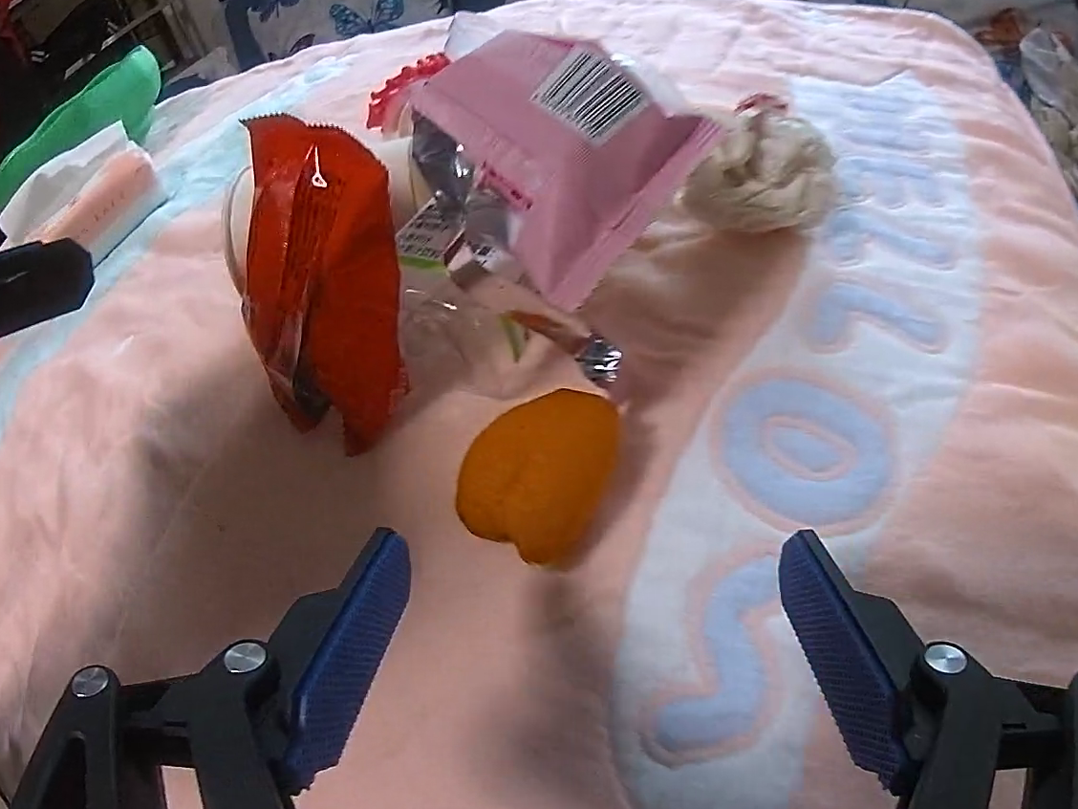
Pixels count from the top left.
The span of the orange peel from edge to edge is 3.9 centimetres.
For the orange peel versus the crumpled tissue ball, closer to the camera is the orange peel.
Measured in 3D, the distance from the orange peel near (543, 473) to the crumpled tissue ball near (763, 176) is 13.7 centimetres.
